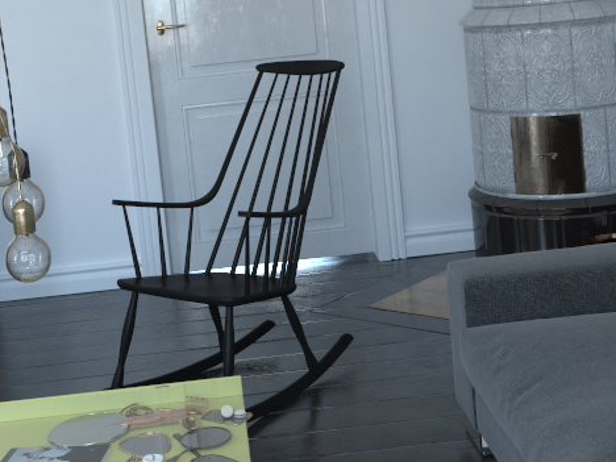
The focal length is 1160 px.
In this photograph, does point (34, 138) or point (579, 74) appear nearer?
point (579, 74)

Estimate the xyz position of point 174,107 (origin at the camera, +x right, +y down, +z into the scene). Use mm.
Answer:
(-589, -544, 5066)

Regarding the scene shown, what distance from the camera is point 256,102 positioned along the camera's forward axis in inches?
201

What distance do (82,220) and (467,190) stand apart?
1713 millimetres

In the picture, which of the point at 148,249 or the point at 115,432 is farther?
the point at 115,432

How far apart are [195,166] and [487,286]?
7.65 feet

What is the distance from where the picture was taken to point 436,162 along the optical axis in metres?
5.18

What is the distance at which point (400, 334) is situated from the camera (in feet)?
13.8

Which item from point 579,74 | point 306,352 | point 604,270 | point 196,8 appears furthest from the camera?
point 196,8

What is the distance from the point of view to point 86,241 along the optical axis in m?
5.10

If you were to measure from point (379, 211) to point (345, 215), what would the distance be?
0.17 meters

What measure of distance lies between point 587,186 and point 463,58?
2.92 ft

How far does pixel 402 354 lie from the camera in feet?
13.1

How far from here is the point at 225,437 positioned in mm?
10217

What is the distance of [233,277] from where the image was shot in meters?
3.85

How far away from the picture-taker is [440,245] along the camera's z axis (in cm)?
524

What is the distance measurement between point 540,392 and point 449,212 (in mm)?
2665

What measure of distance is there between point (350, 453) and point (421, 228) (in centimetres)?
211

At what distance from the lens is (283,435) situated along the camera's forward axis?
3424 mm

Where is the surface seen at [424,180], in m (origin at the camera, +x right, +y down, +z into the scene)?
(0.52, -0.23, 5.19)

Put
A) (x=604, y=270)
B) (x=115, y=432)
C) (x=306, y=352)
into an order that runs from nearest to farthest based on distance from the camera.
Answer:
(x=604, y=270)
(x=306, y=352)
(x=115, y=432)

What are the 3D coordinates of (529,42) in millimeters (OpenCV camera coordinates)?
(850, -723, 4448)

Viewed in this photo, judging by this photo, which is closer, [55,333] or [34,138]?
[55,333]
